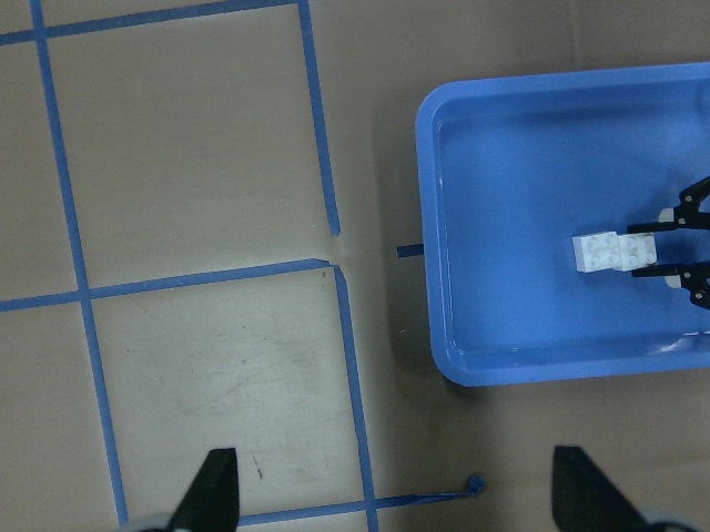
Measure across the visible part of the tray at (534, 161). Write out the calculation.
True span ~ 26.3 cm
Edge pixels: (561, 74), (582, 376)
Apparent span = sqrt((582 - 561)**2 + (376 - 74)**2) = 303 px
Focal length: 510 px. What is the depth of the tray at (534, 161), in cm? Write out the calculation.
Distance = focal length * true span / apparent span = 510 * 26.3 / 303 = 44.3 cm
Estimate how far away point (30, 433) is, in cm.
49.3
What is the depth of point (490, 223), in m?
0.475
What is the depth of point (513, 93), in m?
0.436
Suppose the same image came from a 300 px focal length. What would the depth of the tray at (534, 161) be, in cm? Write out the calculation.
Distance = focal length * true span / apparent span = 300 * 26.3 / 303 = 26.0 cm
